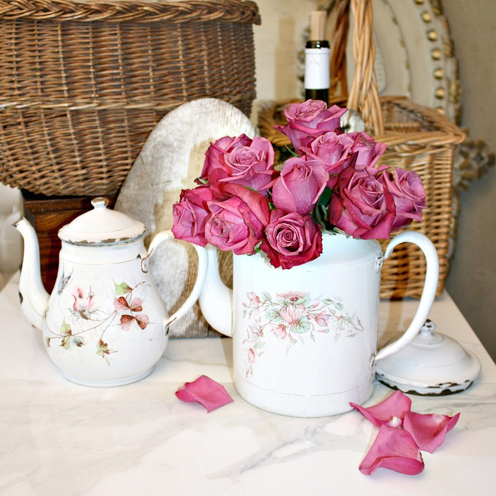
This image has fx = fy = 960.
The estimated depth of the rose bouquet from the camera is 91.2 cm.
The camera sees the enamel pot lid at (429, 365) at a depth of 108.0 cm.
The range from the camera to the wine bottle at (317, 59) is 108.5 cm.
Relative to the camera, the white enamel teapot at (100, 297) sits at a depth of 104.6 cm.
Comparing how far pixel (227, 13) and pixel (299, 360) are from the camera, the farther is pixel (227, 13).
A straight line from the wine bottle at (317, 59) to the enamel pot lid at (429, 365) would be 36.8 cm long.
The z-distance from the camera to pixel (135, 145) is 120.6 cm.
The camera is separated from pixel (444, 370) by 107.8 cm.
